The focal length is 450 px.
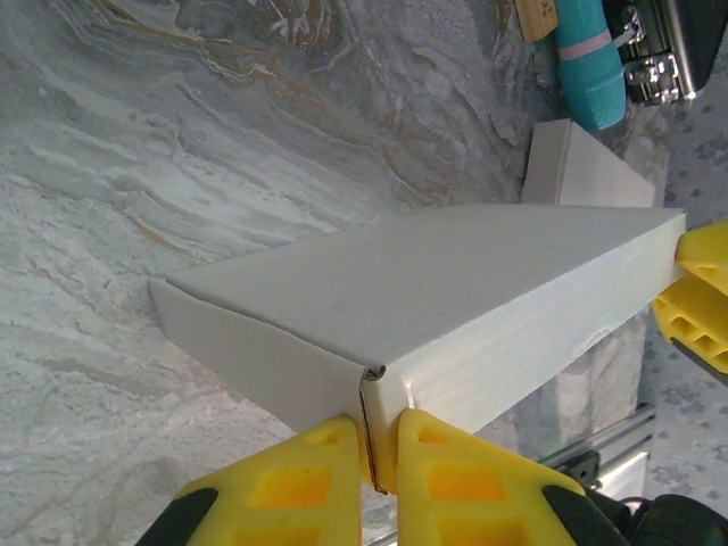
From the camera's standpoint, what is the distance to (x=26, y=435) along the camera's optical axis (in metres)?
0.155

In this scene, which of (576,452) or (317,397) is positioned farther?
(576,452)

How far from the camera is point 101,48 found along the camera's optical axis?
0.157 metres

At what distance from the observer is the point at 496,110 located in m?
0.313

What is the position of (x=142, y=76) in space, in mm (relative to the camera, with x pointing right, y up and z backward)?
(-85, 74, -166)

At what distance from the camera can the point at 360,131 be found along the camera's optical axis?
236mm

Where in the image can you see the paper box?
(455, 284)

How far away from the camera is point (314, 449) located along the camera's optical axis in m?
0.074

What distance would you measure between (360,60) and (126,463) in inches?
8.49

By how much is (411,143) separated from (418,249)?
113 mm

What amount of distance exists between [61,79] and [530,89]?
305mm

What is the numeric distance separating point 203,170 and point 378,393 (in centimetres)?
13.9

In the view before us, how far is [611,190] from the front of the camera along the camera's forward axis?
380mm

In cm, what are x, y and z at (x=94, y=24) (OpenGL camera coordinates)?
(-9.6, 8.7, -15.5)

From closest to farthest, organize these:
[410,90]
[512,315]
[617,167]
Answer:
[512,315]
[410,90]
[617,167]

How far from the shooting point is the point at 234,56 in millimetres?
188

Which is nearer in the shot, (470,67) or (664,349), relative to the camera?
(470,67)

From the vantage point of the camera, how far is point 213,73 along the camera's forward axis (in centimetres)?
18.3
